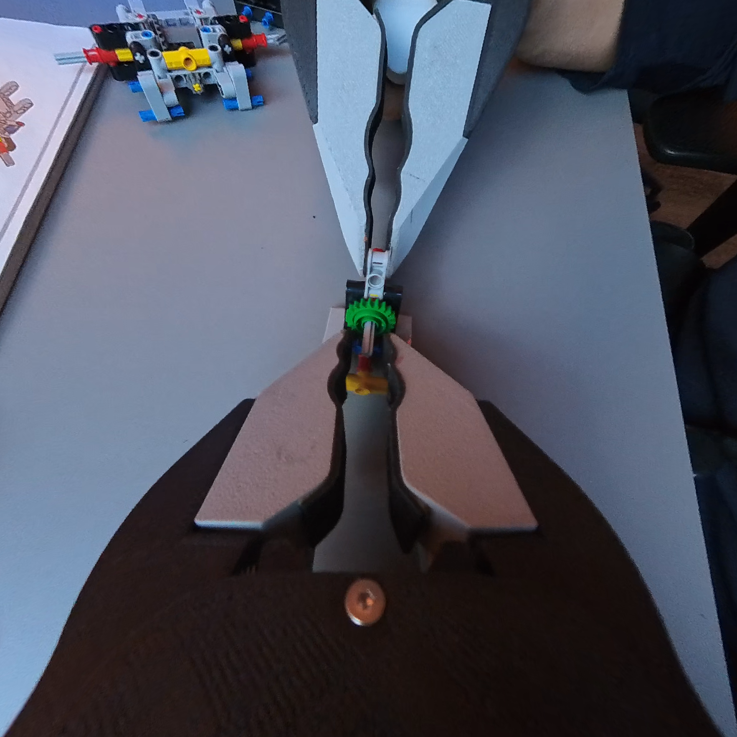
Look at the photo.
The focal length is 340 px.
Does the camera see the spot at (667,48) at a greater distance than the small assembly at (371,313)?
Yes.
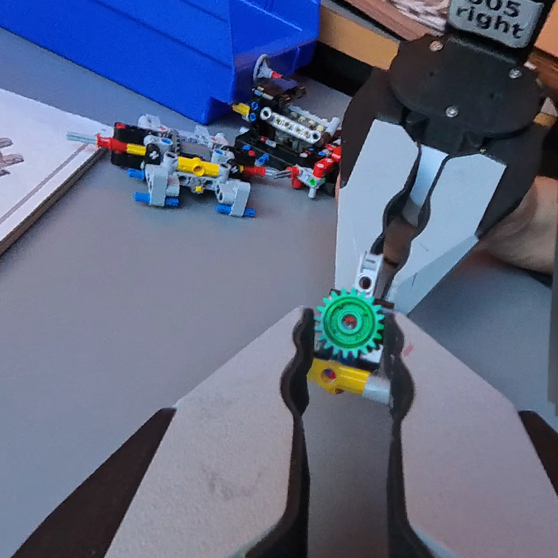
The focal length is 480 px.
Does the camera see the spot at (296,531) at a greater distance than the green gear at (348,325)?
No.
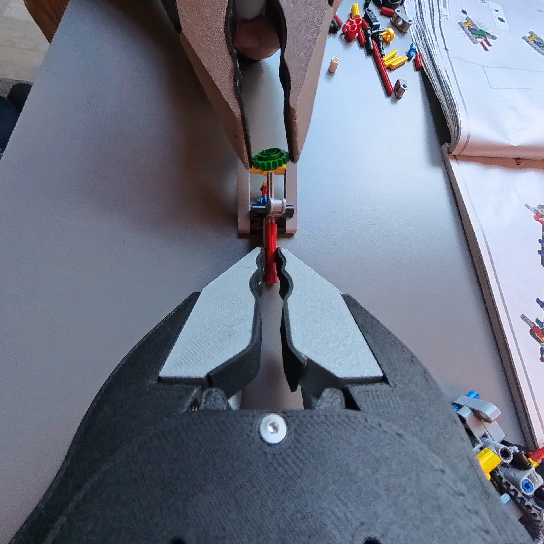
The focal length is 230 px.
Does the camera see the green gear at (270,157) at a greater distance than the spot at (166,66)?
No.
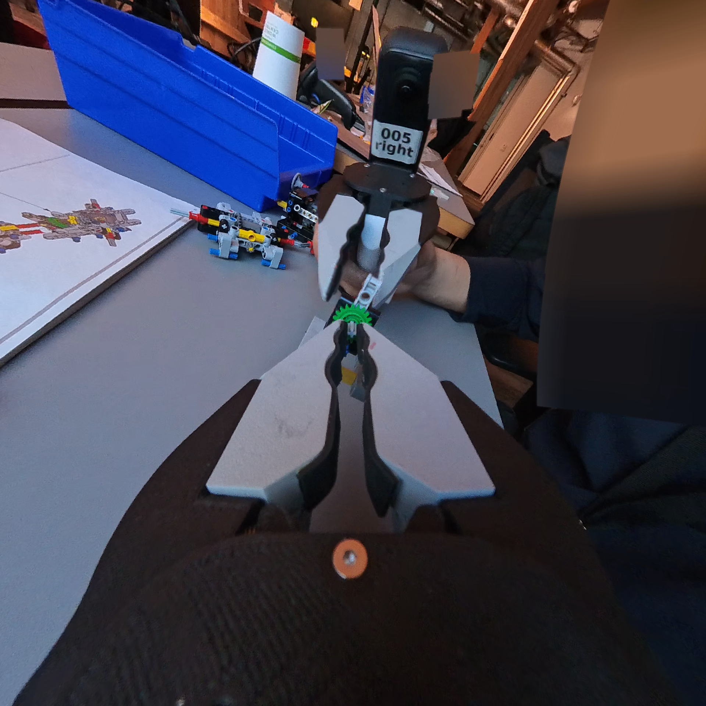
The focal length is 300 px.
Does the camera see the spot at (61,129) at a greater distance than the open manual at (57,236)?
Yes.
